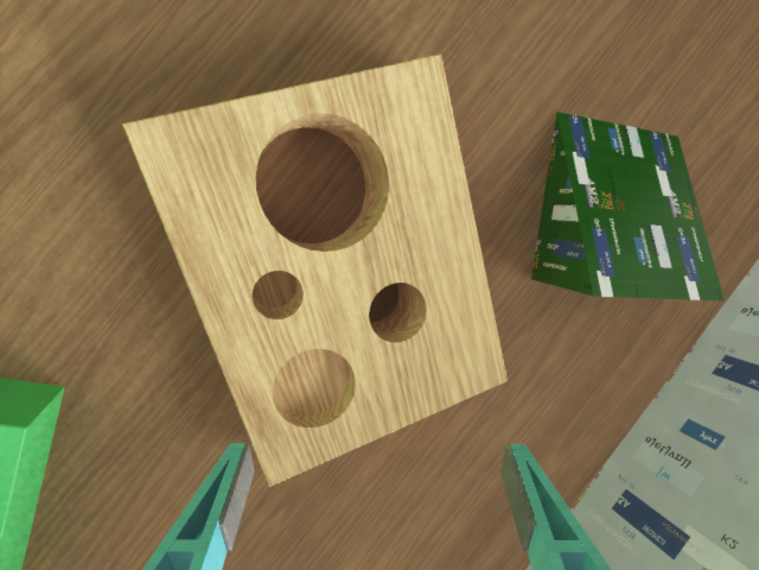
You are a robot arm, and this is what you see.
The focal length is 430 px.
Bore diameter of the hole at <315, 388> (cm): 3
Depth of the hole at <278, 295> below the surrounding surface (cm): 2
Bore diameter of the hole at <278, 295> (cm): 2
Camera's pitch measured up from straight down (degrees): 21
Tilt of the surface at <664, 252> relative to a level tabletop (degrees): 27
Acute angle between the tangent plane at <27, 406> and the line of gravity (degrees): 0
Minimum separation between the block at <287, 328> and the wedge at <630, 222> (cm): 4
